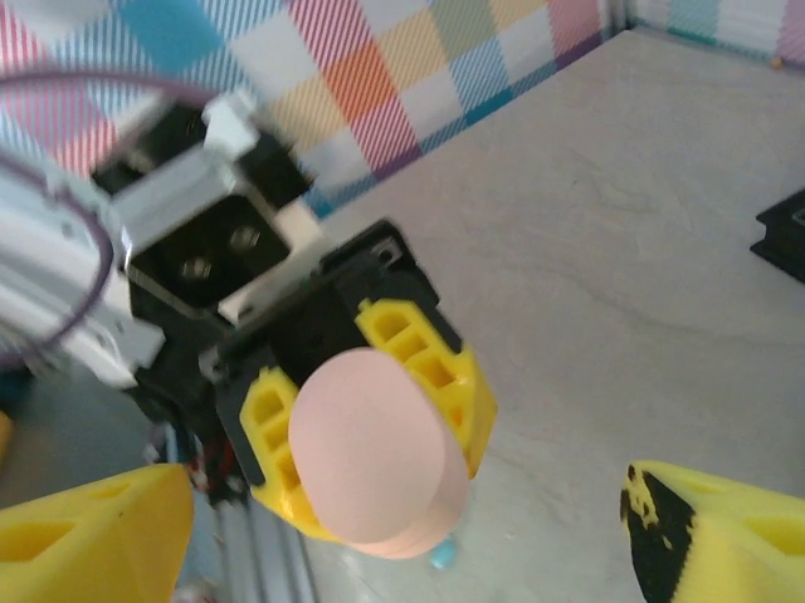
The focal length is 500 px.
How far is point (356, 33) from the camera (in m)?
0.662
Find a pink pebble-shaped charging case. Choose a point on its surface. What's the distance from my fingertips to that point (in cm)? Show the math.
Where the fingertips would meet: pixel (404, 489), depth ≈ 9.3 cm
Pink pebble-shaped charging case: pixel (379, 459), depth ≈ 12.5 cm
Ahead = object depth − fingertip depth = 12.5 − 9.3 = 3.2 cm
Right of the fingertips ≈ -0.6 cm
Down from the fingertips ≈ 0.4 cm
Straight-line distance = √(ahead² + right² + down²) = √(3.2² + (-0.6)² + 0.4²) = 3.3 cm
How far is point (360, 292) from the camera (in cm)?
17.9
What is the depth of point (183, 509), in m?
0.091
